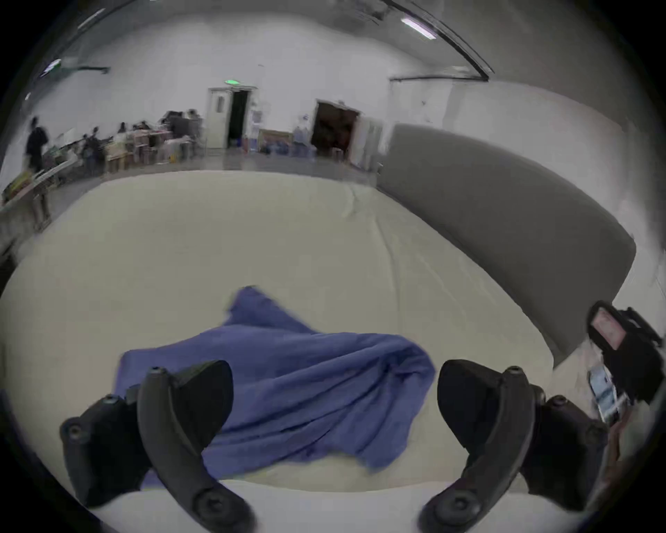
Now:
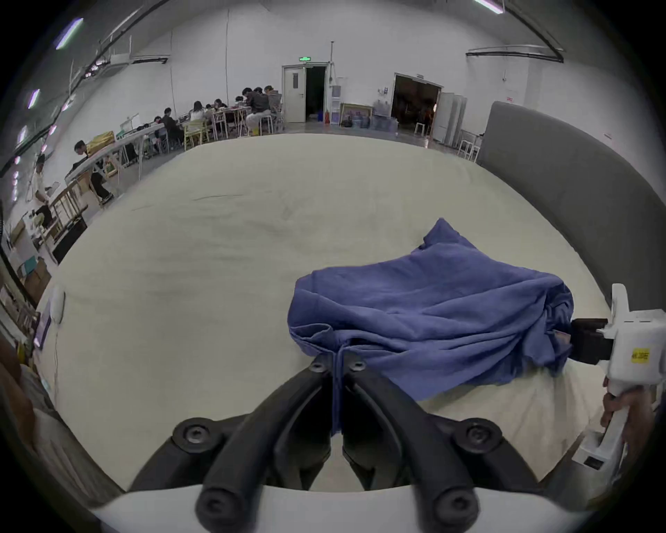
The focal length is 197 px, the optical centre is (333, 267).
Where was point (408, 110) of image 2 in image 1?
[330, 135]
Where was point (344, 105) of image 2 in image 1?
[264, 132]
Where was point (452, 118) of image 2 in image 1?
[369, 143]
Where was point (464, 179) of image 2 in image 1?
[345, 212]
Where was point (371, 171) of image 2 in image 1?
[231, 220]
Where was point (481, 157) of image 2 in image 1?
[380, 181]
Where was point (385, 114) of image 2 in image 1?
[303, 140]
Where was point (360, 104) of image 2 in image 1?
[280, 130]
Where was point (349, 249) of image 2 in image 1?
[165, 327]
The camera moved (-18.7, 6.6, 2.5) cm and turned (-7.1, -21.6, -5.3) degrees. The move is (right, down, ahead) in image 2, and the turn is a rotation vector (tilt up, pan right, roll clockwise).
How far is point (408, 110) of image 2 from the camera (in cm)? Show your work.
Same point in image 1: (330, 135)
Lens distortion: too large to triangulate
Depth ≈ 519.7 cm
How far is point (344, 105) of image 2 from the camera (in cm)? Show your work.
Same point in image 1: (264, 132)
Lens distortion: too large to triangulate
Depth ≈ 464.2 cm
